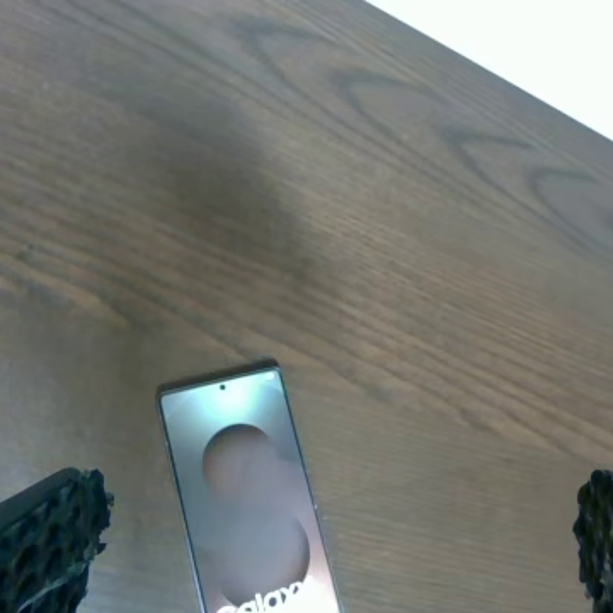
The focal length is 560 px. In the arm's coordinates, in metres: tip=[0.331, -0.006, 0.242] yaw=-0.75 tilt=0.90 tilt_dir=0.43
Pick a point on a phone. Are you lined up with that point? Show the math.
Phone: pixel (257, 552)
Spot straight below the gripper: (146, 505)
Offset right in the picture ≈ 0.063 m
Offset up in the picture ≈ -0.025 m
Picture right, in the arm's axes = (cos(yaw), sin(yaw)) = (cos(-0.75), sin(-0.75)) = (0.732, -0.682)
Picture up, in the arm's axes = (-sin(yaw), cos(yaw)) = (0.682, 0.732)
Move = offset right · picture right + offset up · picture up = 0.063 · (0.732, -0.682) + (-0.025) · (0.682, 0.732) = (0.029, -0.061) m
New position = tip + move = (0.331, -0.006) + (0.029, -0.061) = (0.360, -0.067) m
Length of the move = √(0.029² + (-0.061)²) = 0.068 m
Lined up (within 0.02 m)? 0.068 ≥ 0.02, so no
